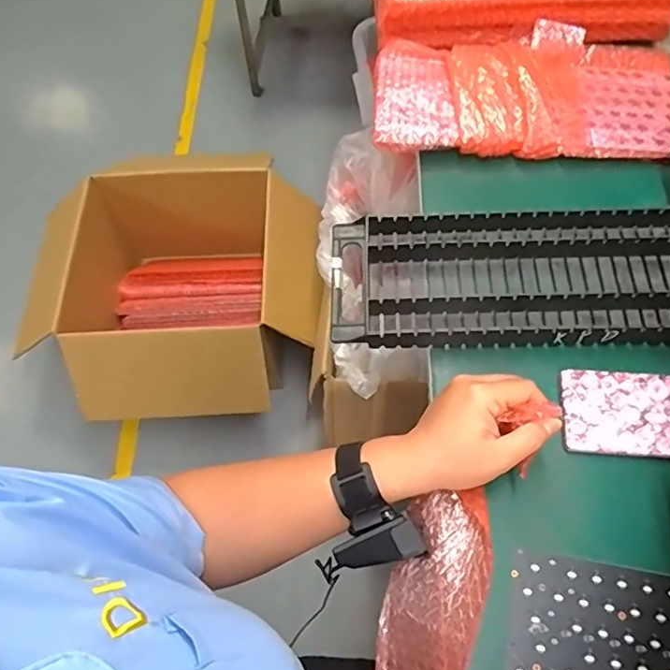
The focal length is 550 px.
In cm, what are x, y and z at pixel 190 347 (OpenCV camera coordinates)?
(-28.7, 2.8, 110.0)

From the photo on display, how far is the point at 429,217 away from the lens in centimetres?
56.1

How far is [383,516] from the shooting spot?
0.434 meters

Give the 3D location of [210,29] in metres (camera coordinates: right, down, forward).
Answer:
(-0.408, -0.998, 1.881)

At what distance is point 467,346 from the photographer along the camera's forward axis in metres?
0.518

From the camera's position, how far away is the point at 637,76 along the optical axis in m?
0.651

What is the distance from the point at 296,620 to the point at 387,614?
0.533 metres

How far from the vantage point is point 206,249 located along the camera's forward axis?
1.439 meters

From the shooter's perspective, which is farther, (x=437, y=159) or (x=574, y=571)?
(x=437, y=159)

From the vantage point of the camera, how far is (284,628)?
0.885 m

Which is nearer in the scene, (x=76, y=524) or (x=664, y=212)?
(x=76, y=524)

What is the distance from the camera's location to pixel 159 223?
137.5 centimetres

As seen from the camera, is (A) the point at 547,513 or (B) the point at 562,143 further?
(B) the point at 562,143

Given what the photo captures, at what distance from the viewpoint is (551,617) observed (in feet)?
1.318

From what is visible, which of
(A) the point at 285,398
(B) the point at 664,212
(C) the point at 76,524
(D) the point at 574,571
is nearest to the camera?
(C) the point at 76,524

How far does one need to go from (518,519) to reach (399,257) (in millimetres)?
274

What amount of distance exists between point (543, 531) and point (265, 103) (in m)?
1.696

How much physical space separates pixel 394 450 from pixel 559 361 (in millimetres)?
190

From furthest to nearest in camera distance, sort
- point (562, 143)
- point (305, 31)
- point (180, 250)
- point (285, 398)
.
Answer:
point (305, 31) > point (180, 250) > point (285, 398) > point (562, 143)

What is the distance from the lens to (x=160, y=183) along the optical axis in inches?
50.66

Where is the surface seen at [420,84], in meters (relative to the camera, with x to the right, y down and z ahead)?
(0.099, -0.286, 0.645)

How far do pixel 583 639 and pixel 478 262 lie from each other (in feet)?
1.141

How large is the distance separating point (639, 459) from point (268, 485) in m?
0.318
